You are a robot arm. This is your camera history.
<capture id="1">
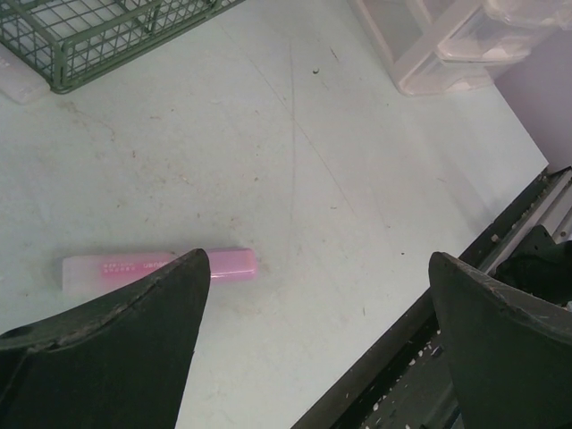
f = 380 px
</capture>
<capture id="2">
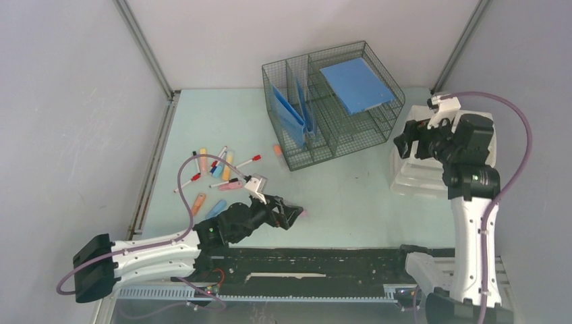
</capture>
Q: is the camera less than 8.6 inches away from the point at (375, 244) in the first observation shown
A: No
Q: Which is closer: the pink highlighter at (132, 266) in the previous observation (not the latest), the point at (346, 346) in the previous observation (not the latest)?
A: The pink highlighter at (132, 266) in the previous observation (not the latest)
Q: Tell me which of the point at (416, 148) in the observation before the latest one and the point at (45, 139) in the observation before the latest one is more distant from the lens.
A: The point at (416, 148) in the observation before the latest one
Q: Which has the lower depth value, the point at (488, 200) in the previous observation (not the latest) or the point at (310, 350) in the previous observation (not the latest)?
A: The point at (310, 350) in the previous observation (not the latest)
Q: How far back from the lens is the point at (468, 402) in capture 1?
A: 4.2 inches
